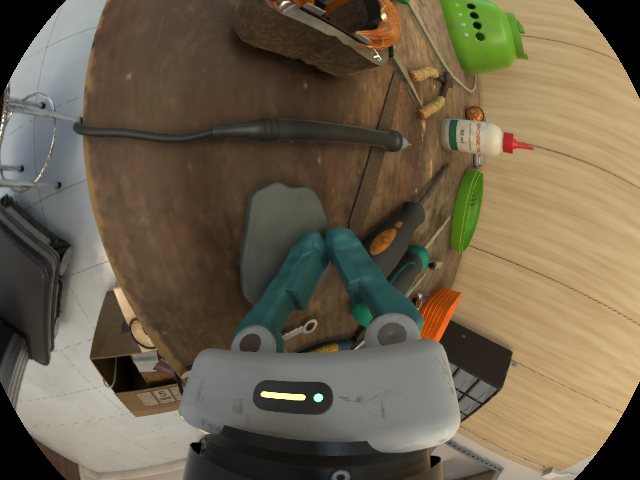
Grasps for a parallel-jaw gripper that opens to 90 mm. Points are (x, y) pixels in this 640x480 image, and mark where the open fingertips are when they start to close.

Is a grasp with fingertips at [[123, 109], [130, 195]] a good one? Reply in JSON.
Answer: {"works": false, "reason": "slips"}

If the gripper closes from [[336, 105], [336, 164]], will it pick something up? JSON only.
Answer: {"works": true}

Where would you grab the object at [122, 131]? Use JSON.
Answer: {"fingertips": [[272, 164], [274, 100]]}

